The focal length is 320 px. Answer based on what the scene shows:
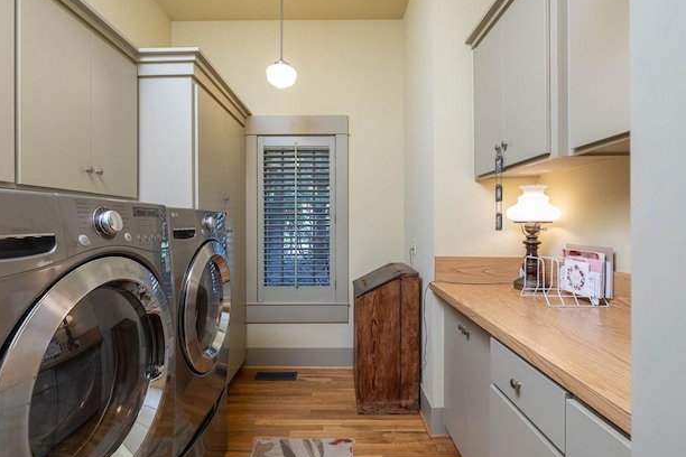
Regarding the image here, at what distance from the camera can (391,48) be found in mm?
2657

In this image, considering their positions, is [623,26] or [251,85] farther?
[251,85]

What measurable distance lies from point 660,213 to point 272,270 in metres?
2.52

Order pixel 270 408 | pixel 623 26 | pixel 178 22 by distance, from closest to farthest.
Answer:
pixel 623 26 < pixel 270 408 < pixel 178 22

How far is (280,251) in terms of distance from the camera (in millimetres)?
2693

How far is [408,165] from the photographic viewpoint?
2508mm

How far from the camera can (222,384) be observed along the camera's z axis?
5.24 ft

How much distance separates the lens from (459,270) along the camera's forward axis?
1.80 metres

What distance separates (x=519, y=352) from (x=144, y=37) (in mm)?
2906

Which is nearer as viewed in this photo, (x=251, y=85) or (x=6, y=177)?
(x=6, y=177)

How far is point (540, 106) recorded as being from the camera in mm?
1220

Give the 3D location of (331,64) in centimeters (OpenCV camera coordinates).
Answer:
(-10, -138, 265)

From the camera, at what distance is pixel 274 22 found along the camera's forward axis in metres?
2.63

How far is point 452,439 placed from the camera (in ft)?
5.63

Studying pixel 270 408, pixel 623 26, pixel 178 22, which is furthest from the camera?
pixel 178 22

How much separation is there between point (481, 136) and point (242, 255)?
6.31 feet

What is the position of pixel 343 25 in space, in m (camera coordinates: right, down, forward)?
(0.00, -1.71, 2.64)

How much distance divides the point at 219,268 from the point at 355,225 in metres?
1.34

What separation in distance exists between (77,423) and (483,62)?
213 centimetres

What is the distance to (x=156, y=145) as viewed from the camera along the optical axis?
174 centimetres

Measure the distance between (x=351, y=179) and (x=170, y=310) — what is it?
1.86 m

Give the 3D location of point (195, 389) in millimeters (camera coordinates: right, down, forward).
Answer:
(-600, 653, 1287)

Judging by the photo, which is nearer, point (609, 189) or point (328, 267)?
point (609, 189)
